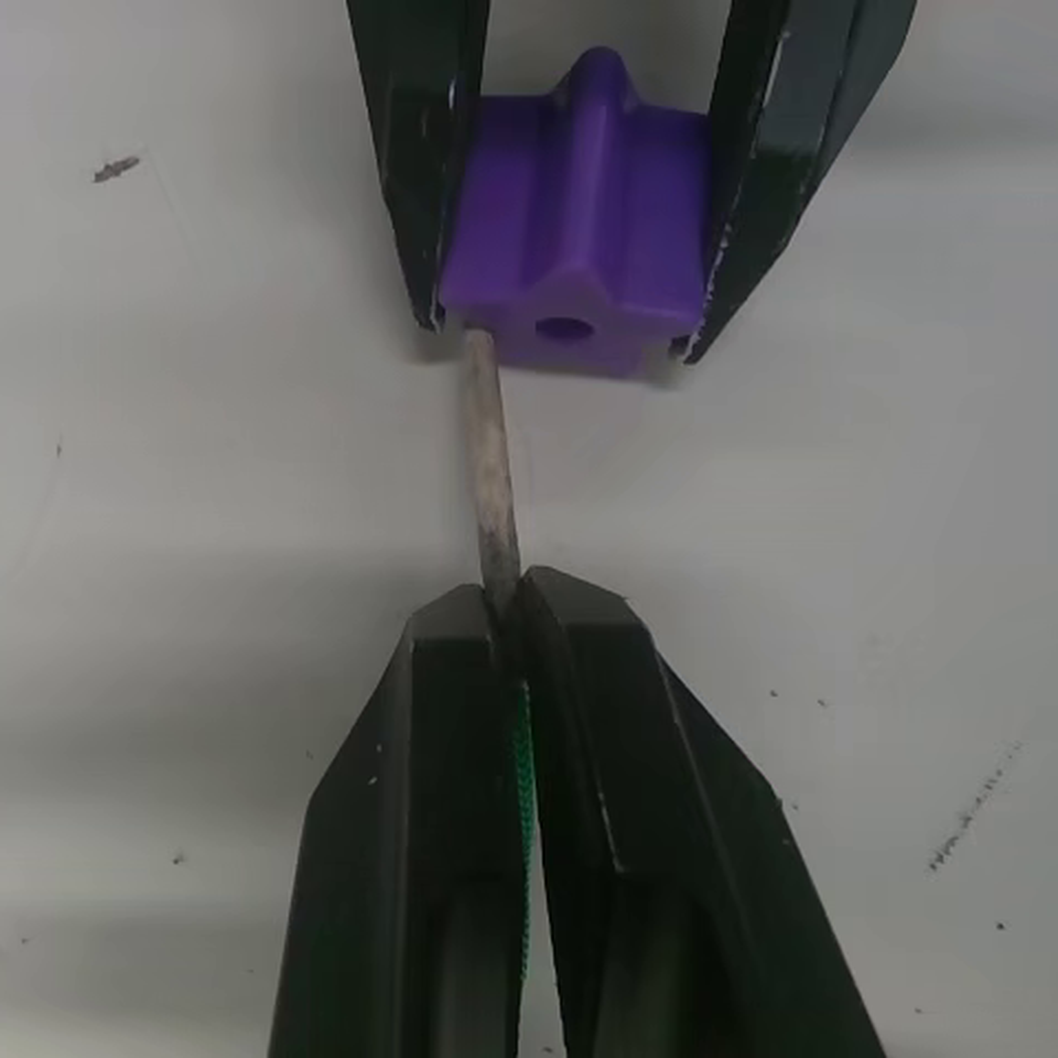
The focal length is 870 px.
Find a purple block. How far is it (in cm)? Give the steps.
Pixel: (585, 197)
Endpoints: (563, 367), (601, 49)
Size in pixels = √((601 - 563)² + (367 - 49)²) = 320 px
Physical size ≈ 3.7 cm
Distance from the camera = focal length · physical size / size in pixels = 870 · 3.7 / 320 = 10.1 cm
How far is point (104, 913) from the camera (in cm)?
10.8
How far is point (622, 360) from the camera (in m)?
0.113
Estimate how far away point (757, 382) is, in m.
0.118
